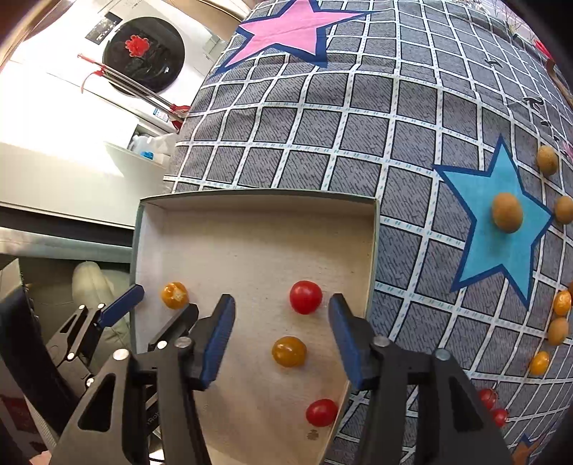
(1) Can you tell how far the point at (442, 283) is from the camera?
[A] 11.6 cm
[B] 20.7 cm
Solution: A
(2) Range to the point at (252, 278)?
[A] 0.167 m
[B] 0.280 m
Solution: A
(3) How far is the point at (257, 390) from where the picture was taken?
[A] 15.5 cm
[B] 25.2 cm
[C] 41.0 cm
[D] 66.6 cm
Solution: A
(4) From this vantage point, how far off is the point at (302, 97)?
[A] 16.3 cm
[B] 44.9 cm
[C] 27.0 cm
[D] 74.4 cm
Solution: A
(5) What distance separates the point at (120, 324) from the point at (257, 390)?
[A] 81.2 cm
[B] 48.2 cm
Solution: B
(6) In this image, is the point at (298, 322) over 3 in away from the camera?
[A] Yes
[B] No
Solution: A
